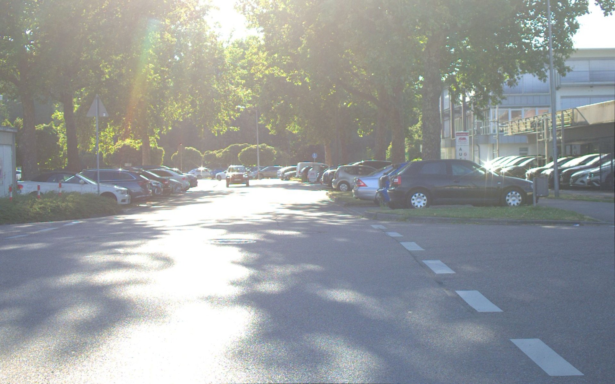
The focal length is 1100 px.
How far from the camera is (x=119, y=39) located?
44.7 meters

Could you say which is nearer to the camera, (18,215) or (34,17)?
(18,215)

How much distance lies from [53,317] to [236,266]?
4405 millimetres

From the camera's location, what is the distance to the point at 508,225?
77.0 ft

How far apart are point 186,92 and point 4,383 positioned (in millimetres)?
71775

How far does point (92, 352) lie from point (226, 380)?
157 cm

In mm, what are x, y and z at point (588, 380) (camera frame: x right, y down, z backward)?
(2058, 1385, -7973)

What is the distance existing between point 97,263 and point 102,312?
4669 millimetres

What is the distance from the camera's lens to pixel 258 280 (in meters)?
13.3

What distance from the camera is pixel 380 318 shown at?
10.6 meters

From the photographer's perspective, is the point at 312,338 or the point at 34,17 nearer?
the point at 312,338

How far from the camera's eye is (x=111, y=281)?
13.2m

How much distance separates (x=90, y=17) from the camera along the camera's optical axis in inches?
1738

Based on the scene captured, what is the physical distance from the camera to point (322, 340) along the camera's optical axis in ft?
30.9

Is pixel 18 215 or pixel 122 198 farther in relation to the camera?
pixel 122 198

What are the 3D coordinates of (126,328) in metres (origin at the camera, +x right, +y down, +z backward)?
(-1.62, 1.27, -9.97)

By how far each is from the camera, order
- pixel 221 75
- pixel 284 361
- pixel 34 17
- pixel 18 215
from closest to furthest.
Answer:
pixel 284 361, pixel 18 215, pixel 34 17, pixel 221 75

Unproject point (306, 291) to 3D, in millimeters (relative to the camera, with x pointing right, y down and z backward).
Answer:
(14, 1160, -12387)

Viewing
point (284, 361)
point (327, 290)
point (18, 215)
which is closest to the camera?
point (284, 361)

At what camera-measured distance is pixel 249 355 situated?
868 cm

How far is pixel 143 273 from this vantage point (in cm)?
1385

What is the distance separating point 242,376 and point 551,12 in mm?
33303

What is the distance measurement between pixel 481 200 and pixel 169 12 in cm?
1855
